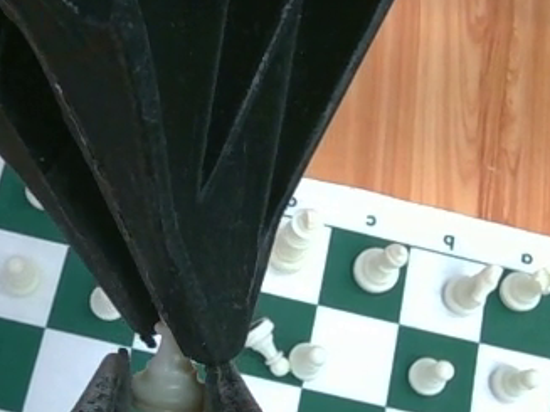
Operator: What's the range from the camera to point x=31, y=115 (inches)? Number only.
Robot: 4.3
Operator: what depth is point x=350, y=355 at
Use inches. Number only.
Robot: 12.4
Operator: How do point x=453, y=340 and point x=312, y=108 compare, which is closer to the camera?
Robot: point x=312, y=108
